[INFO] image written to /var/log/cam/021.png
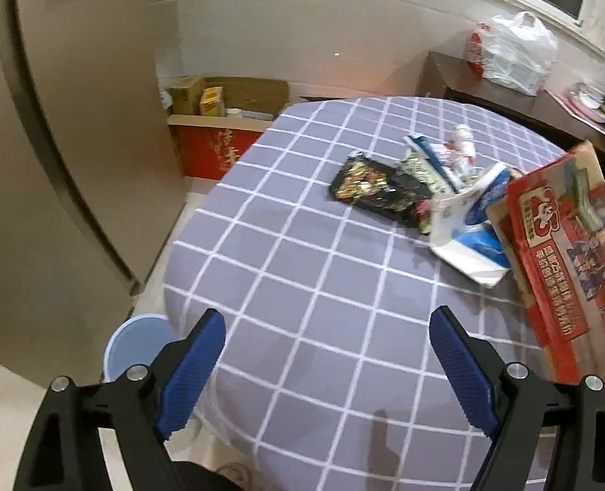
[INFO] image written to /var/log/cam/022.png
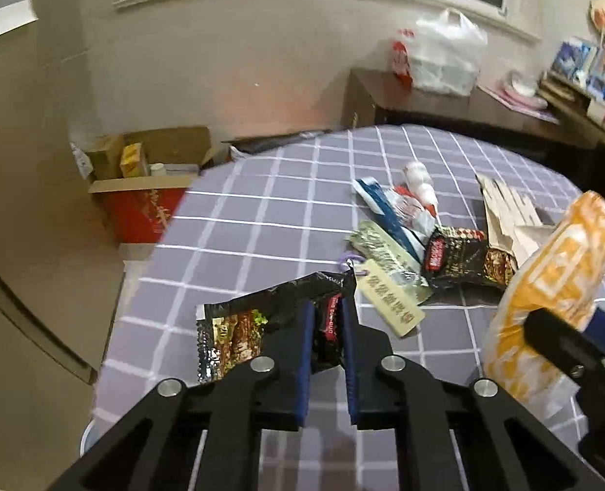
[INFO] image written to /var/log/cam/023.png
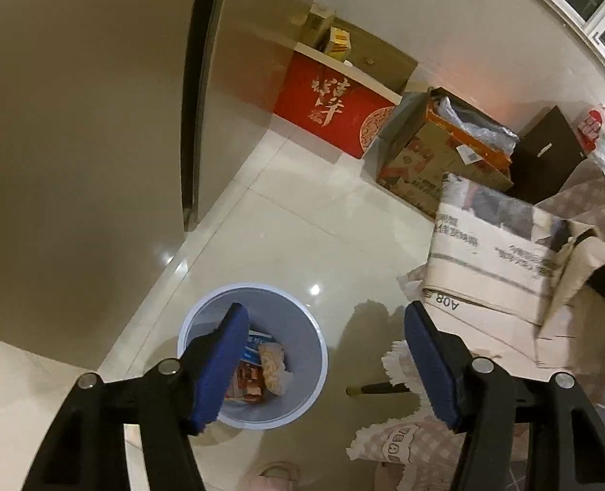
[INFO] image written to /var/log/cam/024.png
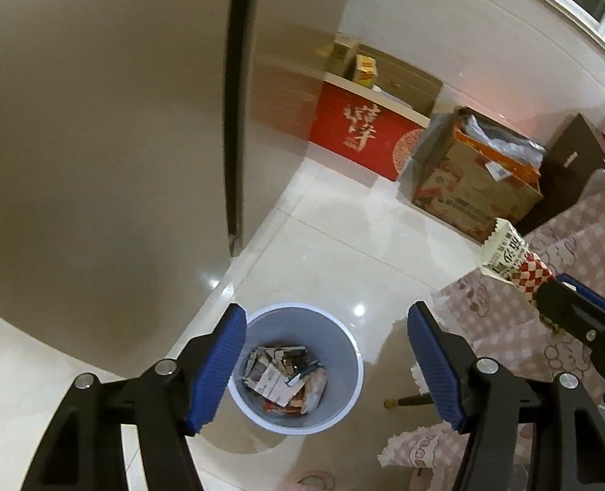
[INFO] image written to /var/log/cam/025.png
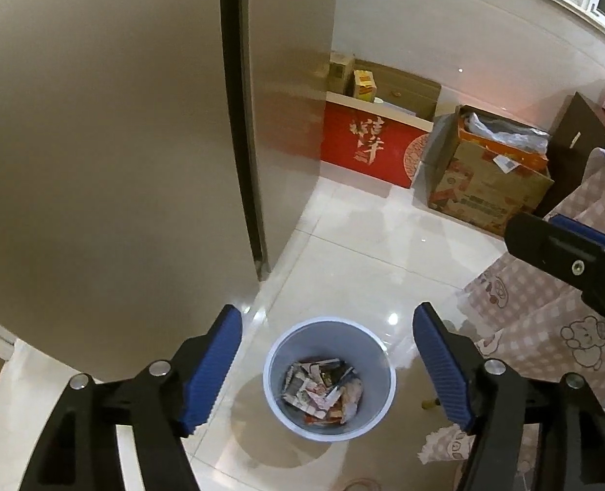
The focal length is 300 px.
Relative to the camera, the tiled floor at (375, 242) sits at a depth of 98.4 cm.
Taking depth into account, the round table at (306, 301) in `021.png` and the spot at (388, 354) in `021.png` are 5.8 cm apart.
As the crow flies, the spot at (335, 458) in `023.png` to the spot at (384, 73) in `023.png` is 124.2 cm.
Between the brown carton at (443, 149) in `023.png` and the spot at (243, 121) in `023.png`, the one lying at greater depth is the brown carton at (443, 149) in `023.png`.
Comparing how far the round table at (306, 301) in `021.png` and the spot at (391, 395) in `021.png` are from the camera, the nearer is the spot at (391, 395) in `021.png`.
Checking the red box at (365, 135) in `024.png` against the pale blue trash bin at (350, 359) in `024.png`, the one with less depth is the pale blue trash bin.
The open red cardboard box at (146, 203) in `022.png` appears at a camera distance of 96.1 cm.
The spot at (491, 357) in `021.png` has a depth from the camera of 7.3 cm.
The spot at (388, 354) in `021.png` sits 15.9 cm from the camera.
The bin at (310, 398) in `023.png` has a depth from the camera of 43.5 cm.
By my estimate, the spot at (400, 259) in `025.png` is 94.7 cm from the camera.
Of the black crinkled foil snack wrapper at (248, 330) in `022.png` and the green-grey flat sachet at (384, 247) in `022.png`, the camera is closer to the black crinkled foil snack wrapper.
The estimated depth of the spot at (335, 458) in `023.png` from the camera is 61.1 cm.
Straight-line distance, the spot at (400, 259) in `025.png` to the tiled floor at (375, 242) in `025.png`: 10.4 cm.
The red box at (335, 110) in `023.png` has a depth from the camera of 95.4 cm.
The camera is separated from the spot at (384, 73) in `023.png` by 95.3 cm.
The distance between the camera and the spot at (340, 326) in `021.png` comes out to 17.0 cm.
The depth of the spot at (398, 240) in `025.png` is 98.9 cm.
